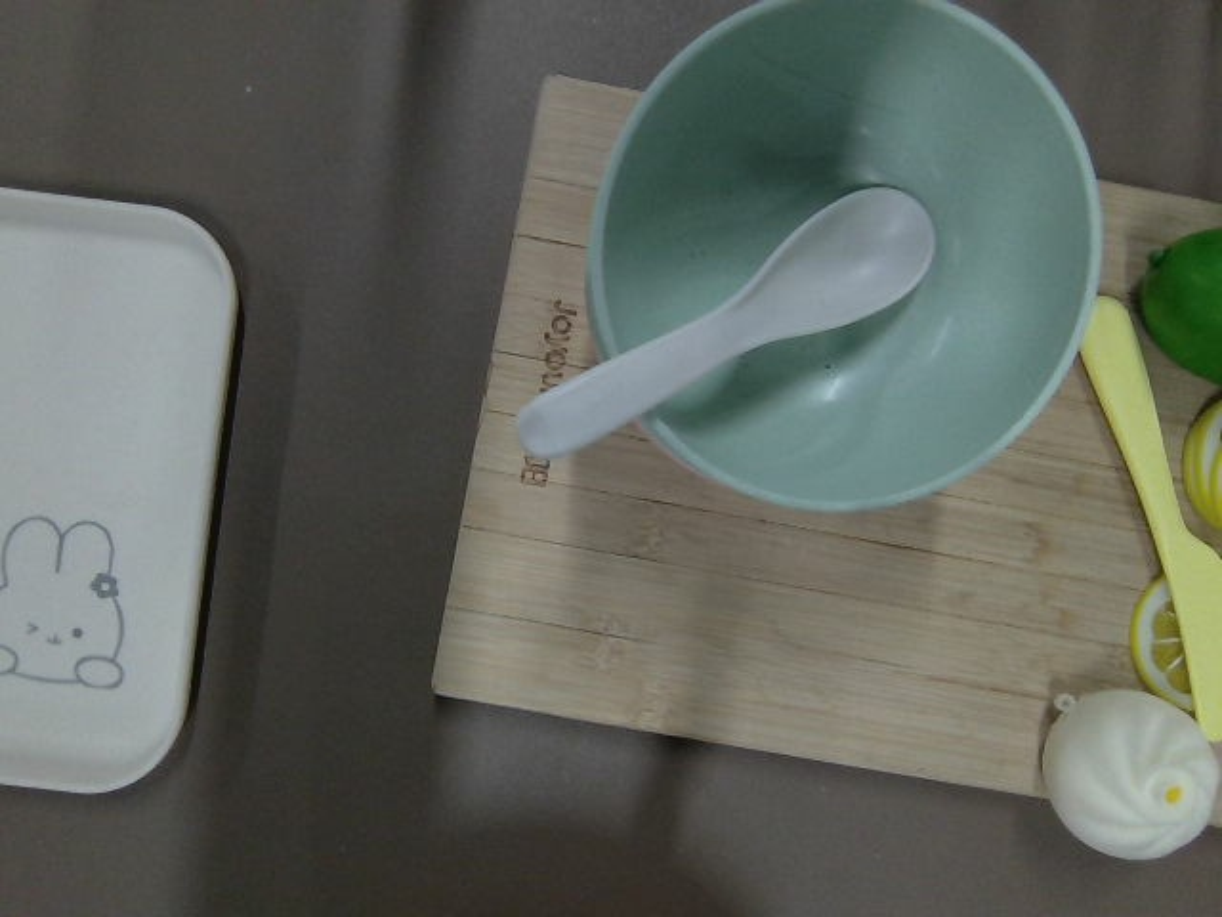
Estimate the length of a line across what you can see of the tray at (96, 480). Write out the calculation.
Physical span ≈ 22.2 cm
Opposite edges: (119, 203), (119, 788)
Span in the image = 788 − 203 = 585 px
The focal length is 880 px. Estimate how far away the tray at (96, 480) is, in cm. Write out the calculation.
Distance from the camera = focal length × physical span ÷ span in the image = 880 × 22.2 ÷ 585 = 33.4 cm
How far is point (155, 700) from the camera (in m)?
0.335
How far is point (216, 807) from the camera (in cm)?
33.5
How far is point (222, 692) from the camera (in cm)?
33.6
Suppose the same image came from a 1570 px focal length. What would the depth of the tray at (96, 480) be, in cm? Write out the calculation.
Distance from the camera = focal length × physical span ÷ span in the image = 1570 × 22.2 ÷ 585 = 59.6 cm
